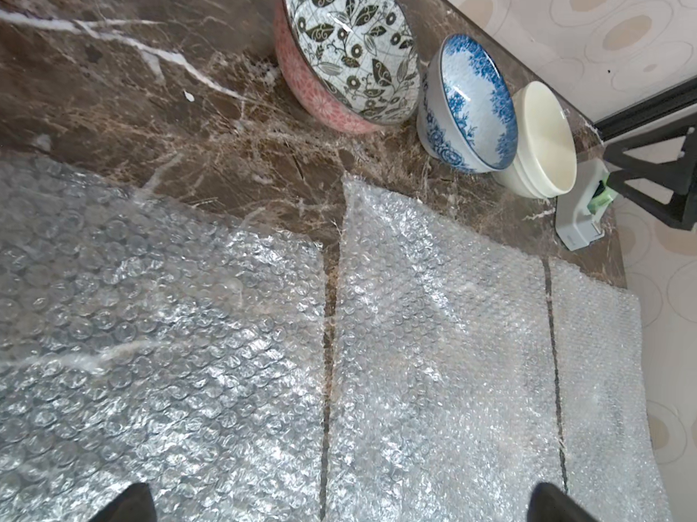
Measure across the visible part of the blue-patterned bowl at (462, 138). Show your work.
Physical size ≈ 11.5 cm
Edges: (454, 35), (473, 172)
Apparent size = sqrt((473 - 454)^2 + (172 - 35)^2) = 138 px
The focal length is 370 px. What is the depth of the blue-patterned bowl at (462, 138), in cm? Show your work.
Depth = focal length * physical size / apparent size = 370 * 11.5 / 138 = 30.8 cm
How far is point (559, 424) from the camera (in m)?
0.441
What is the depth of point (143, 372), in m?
0.189
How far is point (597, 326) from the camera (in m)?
0.543
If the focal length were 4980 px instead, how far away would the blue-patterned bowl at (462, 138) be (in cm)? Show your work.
Depth = focal length * physical size / apparent size = 4980 * 11.5 / 138 = 415.0 cm
